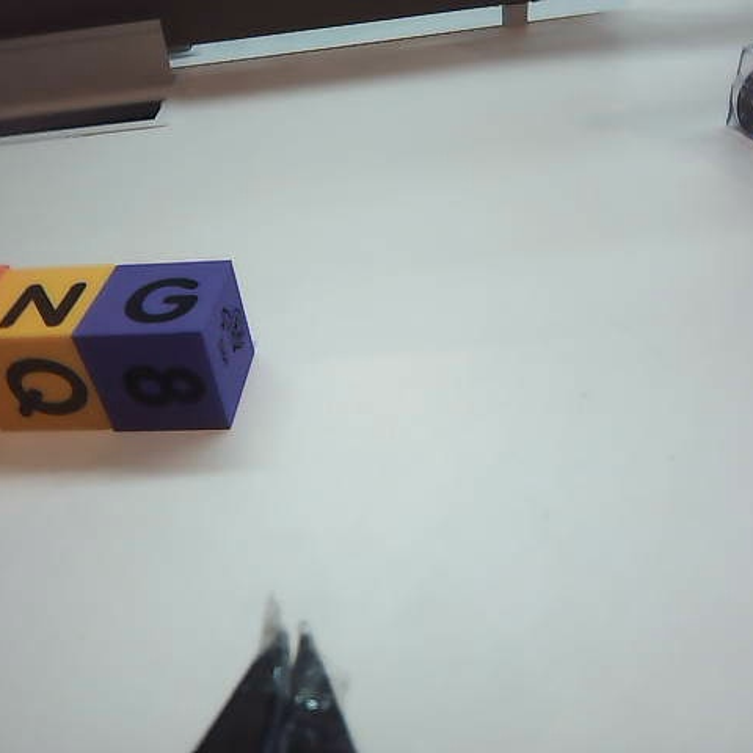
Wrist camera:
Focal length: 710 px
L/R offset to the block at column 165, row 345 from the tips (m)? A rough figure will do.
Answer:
Left by 0.07 meters
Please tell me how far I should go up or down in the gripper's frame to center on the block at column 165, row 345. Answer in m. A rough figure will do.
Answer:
Down by 0.05 meters
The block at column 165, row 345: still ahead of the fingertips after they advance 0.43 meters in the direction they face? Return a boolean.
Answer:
False
